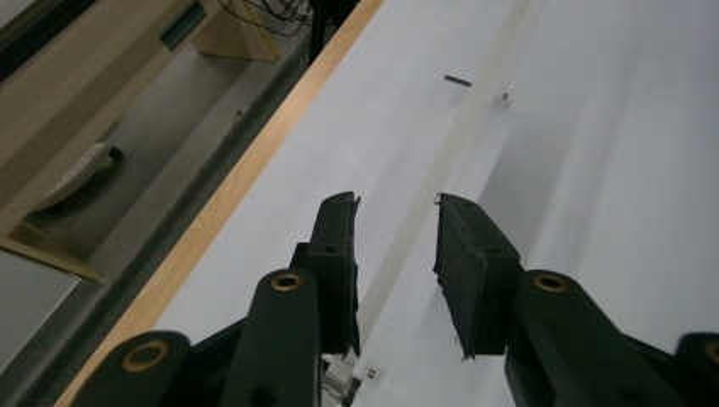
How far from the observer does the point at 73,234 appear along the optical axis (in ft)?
4.89

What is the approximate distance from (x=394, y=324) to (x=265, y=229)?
0.18m

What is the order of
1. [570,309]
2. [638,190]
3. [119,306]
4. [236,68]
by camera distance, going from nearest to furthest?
1. [570,309]
2. [638,190]
3. [119,306]
4. [236,68]

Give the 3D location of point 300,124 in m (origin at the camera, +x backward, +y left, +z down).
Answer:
(-0.484, 0.077, -0.104)

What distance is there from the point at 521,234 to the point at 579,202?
5.8 cm

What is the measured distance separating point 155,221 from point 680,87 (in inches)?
59.50

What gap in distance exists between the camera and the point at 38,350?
1185 mm

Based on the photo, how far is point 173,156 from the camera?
5.090 ft

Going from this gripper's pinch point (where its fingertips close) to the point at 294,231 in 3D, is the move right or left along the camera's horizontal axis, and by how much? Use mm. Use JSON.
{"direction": "left", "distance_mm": 80}

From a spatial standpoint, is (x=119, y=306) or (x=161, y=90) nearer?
(x=119, y=306)

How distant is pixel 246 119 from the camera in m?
1.53

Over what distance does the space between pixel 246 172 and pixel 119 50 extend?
1.03 meters

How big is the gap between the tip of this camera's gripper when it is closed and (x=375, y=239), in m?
0.25

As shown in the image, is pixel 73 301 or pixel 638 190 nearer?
pixel 638 190

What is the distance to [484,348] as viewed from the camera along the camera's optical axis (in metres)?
0.08

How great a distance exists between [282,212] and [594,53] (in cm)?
38.4

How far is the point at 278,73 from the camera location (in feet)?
5.34

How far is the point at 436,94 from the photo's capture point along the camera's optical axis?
43.8 centimetres

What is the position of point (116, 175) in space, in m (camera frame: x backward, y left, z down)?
(-1.613, 1.076, -0.125)

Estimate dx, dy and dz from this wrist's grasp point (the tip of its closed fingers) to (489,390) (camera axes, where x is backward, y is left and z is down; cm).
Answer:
(-15.6, -8.6, 13.1)

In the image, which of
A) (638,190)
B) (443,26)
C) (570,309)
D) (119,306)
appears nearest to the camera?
(570,309)

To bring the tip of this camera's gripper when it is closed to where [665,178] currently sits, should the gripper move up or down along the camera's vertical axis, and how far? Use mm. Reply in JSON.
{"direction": "up", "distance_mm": 28}

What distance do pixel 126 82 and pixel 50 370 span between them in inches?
38.18

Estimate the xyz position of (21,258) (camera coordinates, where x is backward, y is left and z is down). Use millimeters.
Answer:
(-1098, 1018, 165)

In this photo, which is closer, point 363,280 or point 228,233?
point 363,280

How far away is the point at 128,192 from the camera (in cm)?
152.2

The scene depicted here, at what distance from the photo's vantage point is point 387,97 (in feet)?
1.51
